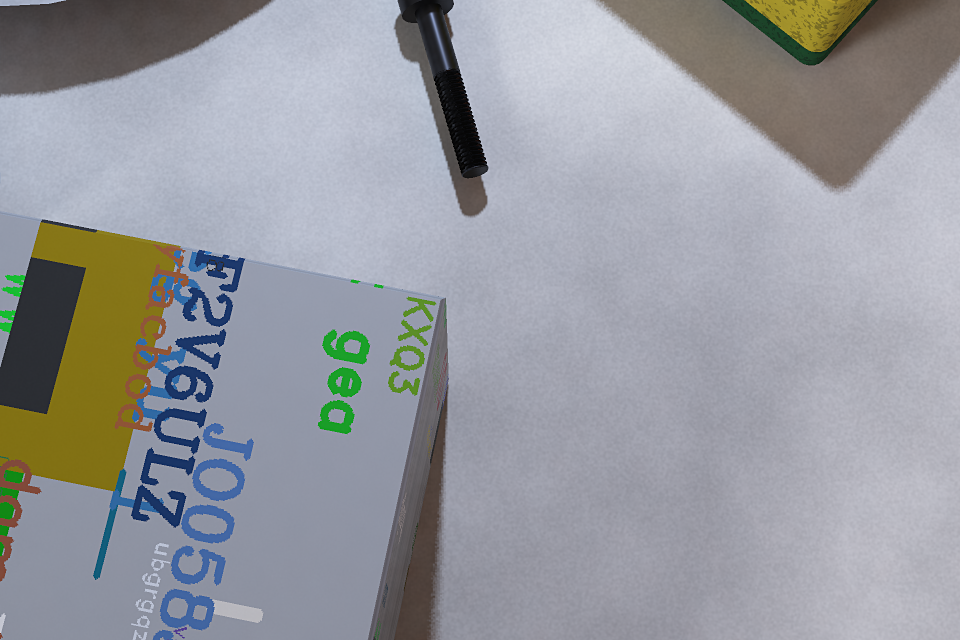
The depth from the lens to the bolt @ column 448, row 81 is 38.6 centimeters.
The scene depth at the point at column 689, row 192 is 38.8 centimeters.
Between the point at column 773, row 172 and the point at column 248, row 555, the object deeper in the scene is the point at column 773, row 172.
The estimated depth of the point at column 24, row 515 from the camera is 30.7 centimeters.
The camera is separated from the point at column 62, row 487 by 30.8 centimeters.
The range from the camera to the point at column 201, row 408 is 31.2 centimeters.
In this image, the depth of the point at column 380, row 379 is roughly 31.3 centimeters.
